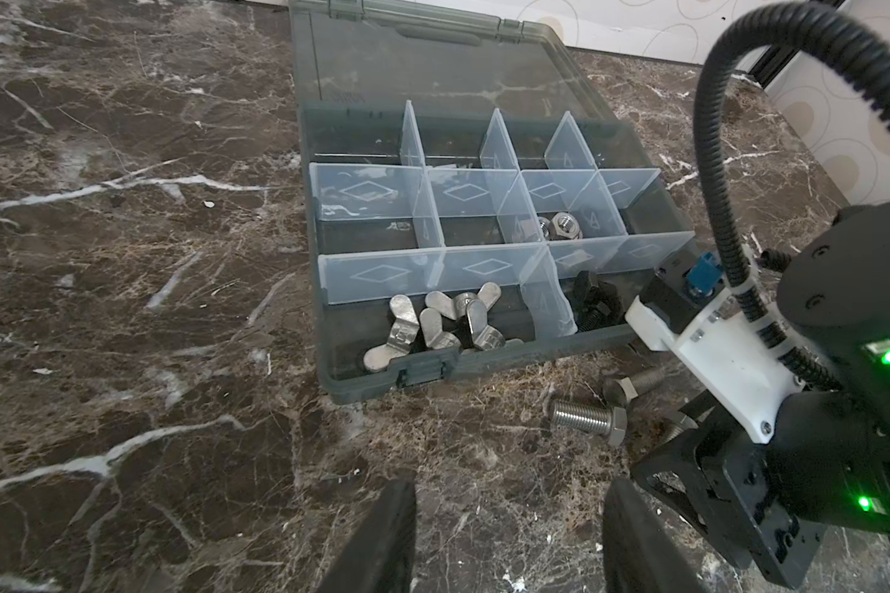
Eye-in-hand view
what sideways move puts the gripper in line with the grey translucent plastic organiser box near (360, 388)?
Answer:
left 7.5 centimetres
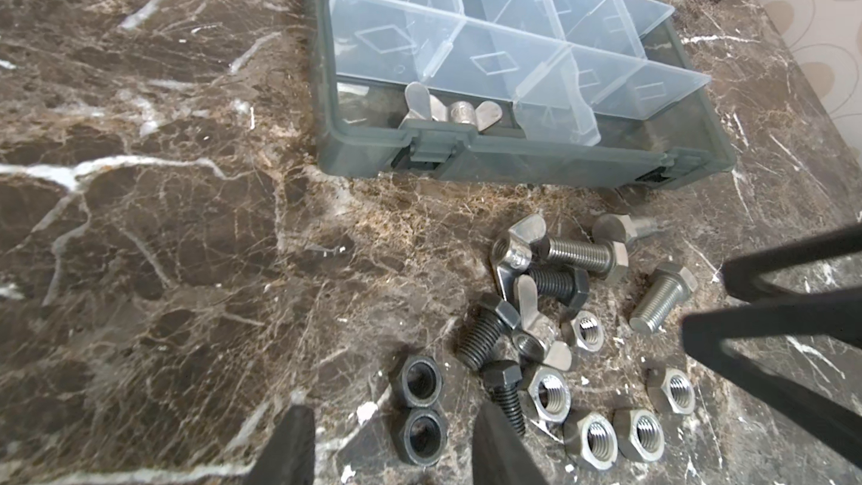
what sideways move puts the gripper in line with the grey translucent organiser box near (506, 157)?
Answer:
right 6.2 centimetres
